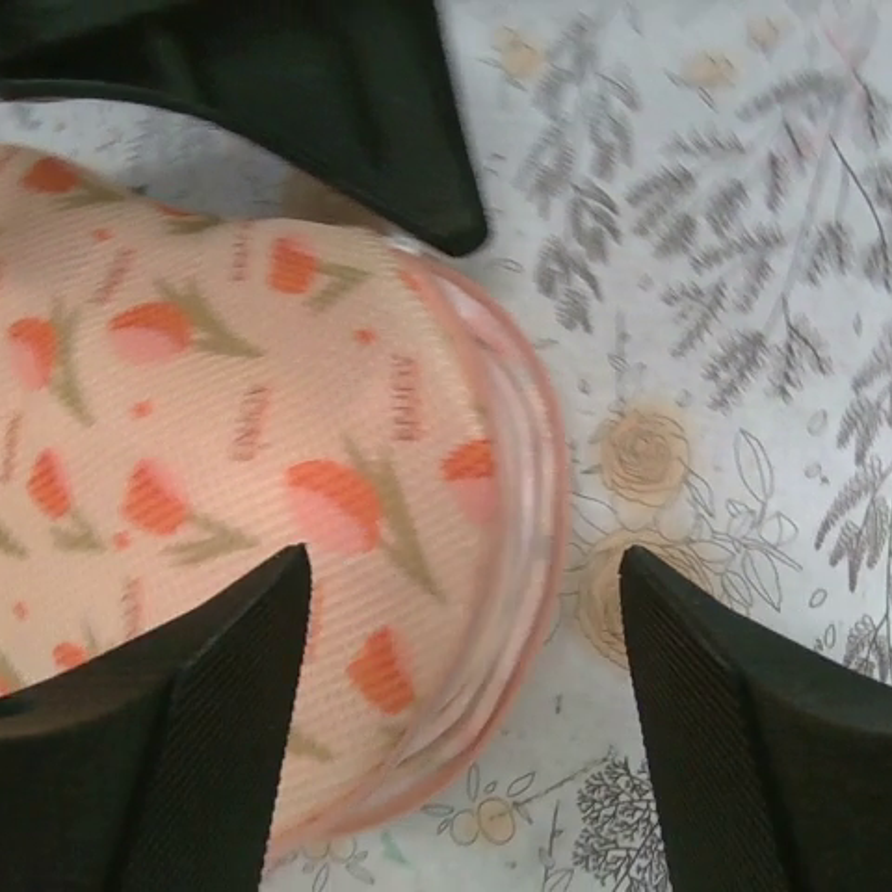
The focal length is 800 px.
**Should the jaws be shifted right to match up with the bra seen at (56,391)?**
Nope.

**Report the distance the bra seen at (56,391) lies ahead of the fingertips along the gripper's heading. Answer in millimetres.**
87

